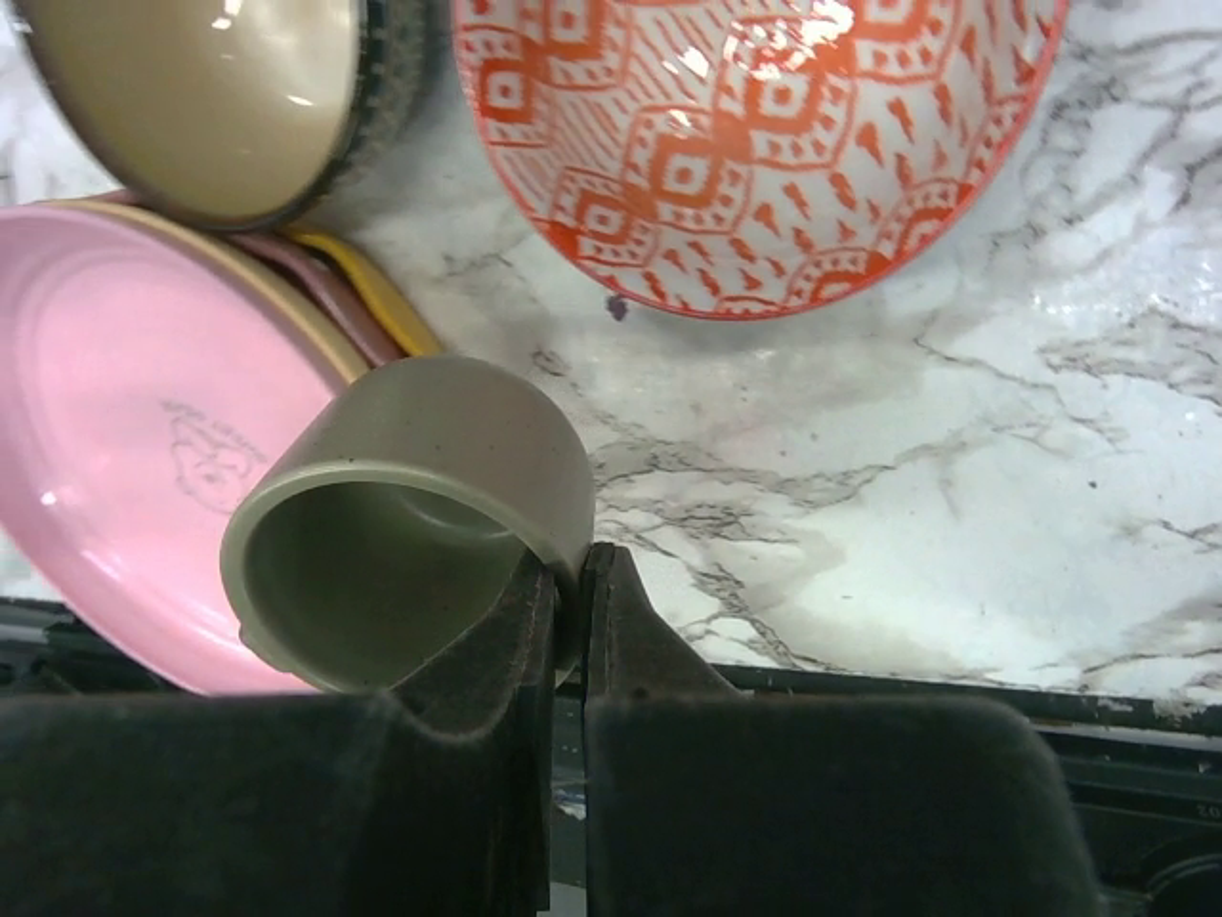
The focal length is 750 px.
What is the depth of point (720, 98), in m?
0.191
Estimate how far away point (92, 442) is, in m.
0.280
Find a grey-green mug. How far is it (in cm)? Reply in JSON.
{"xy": [388, 530], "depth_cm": 17.1}
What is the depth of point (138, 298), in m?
0.236
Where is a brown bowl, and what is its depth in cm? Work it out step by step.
Position in the image: (231, 109)
Endpoints: (65, 115), (407, 115)
Size in the image = 407 - 65 = 342 px
Physical size ≈ 9.7 cm
Depth = focal length × physical size / size in the image = 750 × 9.7 / 342 = 21.3 cm
